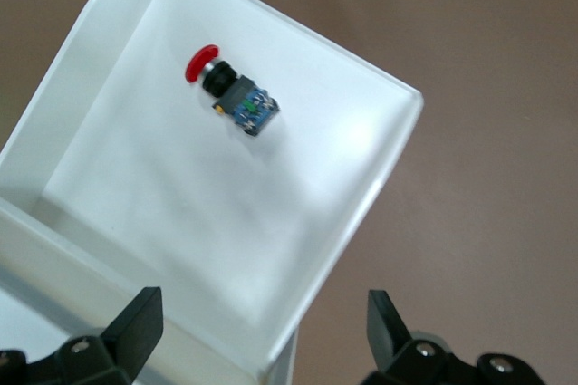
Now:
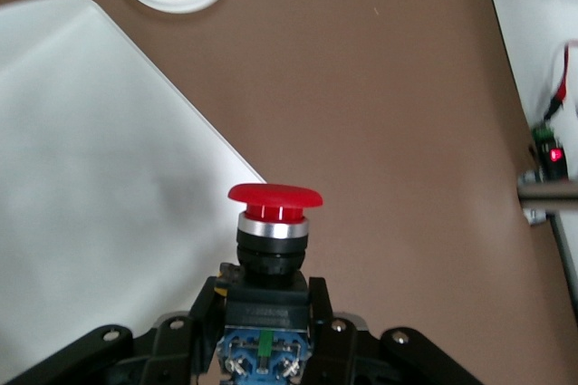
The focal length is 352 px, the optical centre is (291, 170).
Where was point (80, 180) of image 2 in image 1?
[208, 125]
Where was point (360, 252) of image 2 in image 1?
[505, 136]
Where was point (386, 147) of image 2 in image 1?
[508, 7]
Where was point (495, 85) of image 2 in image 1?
out of view
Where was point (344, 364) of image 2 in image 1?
on the gripper
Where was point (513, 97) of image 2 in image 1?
out of view
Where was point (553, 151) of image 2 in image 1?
out of view
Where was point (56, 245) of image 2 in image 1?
[208, 189]
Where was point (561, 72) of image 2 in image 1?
out of view
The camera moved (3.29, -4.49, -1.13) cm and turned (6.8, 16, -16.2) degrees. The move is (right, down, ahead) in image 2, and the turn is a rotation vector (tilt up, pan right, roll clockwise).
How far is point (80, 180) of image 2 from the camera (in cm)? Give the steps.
Match in image 1: (208, 125)
Lens distortion: small
With the camera's turn undone = (208, 125) rotated by (-6.8, -16, 16.2) degrees = (109, 126)
Disparity in y = 126 − 180 = -54 px
Pixels from centre = 126 − 170 = -44 px
Depth = (focal length × move down − pixels from centre × move ahead) / disparity = (352 × (-4.49) − (-44) × (-1.13)) / (-54) = (-1580.48 − 49.72) / (-54) = -1630.2 / (-54) = 30.2 cm
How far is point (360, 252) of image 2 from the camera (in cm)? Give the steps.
Match in image 1: (505, 136)
Lens distortion: small
With the camera's turn undone = (505, 136) rotated by (-6.8, -16, 16.2) degrees = (384, 220)
Disparity in y = 220 − 252 = -32 px
Pixels from centre = 220 − 170 = 50 px
Depth = (focal length × move down − pixels from centre × move ahead) / disparity = (352 × (-4.49) − 50 × (-1.13)) / (-32) = (-1580.48 − (-56.5)) / (-32) = -1523.98 / (-32) = 47.6 cm
